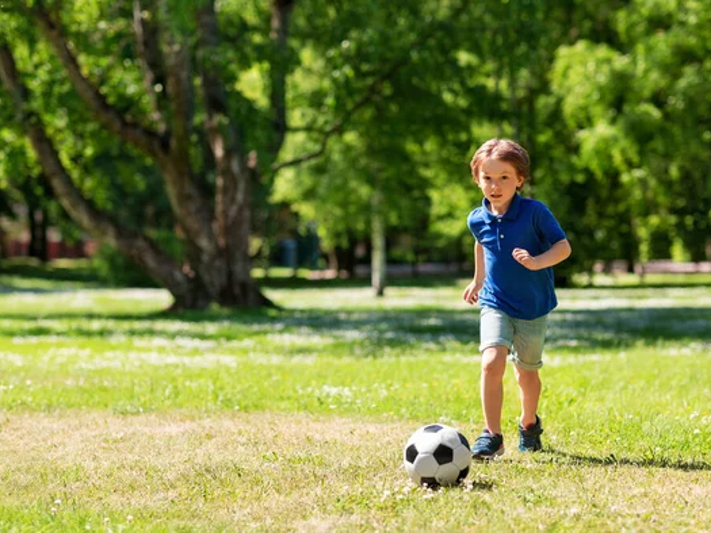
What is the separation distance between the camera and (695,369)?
11791mm

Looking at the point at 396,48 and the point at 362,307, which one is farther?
the point at 362,307

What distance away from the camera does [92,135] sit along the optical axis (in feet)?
85.1

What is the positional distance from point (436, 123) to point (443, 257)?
41842 millimetres

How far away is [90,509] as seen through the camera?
18.4 ft

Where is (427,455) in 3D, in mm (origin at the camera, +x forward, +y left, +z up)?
(6056, -442, -1164)

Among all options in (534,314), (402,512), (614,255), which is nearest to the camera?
(402,512)

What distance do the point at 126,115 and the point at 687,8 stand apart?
1978 cm

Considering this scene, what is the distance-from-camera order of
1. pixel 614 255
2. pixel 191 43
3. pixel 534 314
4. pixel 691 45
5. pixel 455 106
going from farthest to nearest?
pixel 614 255, pixel 691 45, pixel 455 106, pixel 191 43, pixel 534 314

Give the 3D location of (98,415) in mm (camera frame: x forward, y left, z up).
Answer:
(9065, 2360, -1373)

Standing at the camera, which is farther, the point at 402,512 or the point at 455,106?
the point at 455,106

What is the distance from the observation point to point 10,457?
7.14 meters

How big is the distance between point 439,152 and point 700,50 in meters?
10.1

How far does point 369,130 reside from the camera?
2725 centimetres

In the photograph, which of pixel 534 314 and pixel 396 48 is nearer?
pixel 534 314

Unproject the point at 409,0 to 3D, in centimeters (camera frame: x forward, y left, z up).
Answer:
(2379, -131, 644)

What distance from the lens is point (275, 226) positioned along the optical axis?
1942 inches

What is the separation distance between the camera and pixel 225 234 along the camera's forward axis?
24.7m

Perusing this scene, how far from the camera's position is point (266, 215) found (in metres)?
47.7

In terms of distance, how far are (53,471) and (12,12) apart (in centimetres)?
1571

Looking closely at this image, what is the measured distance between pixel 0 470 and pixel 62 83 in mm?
19041

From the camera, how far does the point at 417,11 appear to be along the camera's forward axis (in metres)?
24.1

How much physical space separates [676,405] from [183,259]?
17.4 metres
